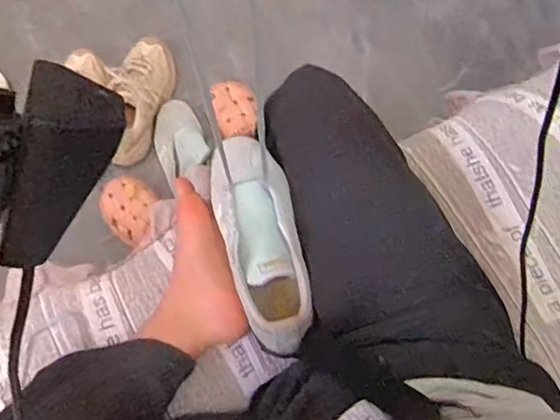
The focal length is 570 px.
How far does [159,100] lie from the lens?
109.4 centimetres

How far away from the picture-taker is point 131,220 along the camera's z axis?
3.504 feet

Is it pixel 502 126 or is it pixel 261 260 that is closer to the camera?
pixel 261 260

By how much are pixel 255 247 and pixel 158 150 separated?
0.56m

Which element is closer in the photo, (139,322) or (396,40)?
(139,322)

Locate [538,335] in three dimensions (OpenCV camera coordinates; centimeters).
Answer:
(29.9, 14.6, 65.9)

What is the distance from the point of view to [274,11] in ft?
4.08

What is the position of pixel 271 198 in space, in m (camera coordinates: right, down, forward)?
(-0.010, -0.013, 0.644)

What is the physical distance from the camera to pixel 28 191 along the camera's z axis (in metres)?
0.18

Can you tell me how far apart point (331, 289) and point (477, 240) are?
202mm

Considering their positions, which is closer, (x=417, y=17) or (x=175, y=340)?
(x=175, y=340)

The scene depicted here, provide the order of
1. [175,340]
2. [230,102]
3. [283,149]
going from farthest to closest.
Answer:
1. [230,102]
2. [283,149]
3. [175,340]

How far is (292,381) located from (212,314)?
121 millimetres

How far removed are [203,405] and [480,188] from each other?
417mm

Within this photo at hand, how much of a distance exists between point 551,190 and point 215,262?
0.41 meters

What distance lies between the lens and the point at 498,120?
2.406ft

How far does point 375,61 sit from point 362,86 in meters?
0.06

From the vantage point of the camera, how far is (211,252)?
0.65m

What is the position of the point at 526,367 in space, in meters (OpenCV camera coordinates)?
(0.245, 0.157, 0.566)

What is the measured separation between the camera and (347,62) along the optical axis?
3.972ft

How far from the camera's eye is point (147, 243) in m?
0.74

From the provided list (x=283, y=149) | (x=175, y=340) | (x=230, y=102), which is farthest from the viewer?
(x=230, y=102)

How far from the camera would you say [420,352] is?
566mm
